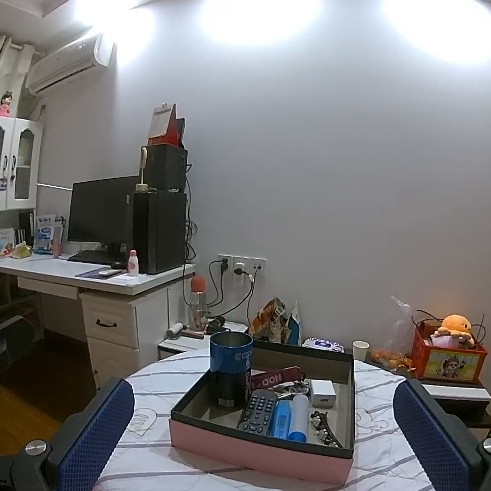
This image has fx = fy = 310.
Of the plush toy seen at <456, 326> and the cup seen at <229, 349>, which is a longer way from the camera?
It would be the plush toy.
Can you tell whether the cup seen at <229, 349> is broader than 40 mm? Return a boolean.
true
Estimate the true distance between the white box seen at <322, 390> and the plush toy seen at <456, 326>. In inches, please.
Around 40.0 in, point to point.
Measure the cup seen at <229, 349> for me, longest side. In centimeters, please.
Around 12.0 cm long.
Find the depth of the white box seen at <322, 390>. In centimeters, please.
Close to 49.9 cm.
